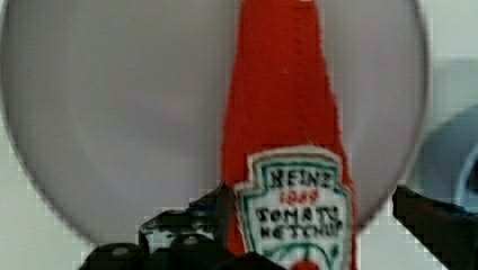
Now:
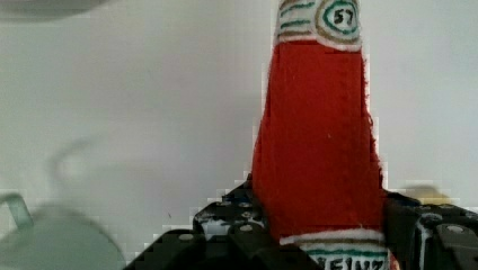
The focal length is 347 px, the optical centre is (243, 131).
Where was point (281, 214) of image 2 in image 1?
moved
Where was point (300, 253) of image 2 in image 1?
on the gripper
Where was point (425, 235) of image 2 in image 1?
on the gripper
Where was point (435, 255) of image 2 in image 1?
on the gripper
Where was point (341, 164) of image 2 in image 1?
moved
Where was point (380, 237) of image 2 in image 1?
moved
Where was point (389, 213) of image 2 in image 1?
on the gripper
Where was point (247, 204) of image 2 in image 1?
on the gripper
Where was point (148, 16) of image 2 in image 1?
out of view
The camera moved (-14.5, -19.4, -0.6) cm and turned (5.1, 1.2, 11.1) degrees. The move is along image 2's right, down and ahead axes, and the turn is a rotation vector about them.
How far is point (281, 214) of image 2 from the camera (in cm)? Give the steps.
Same point in image 1: it moved, so can't triangulate
Depth ≈ 12.8 cm
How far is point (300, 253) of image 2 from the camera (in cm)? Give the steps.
Same point in image 1: it moves with the camera, so can't triangulate
Depth ≈ 8.8 cm
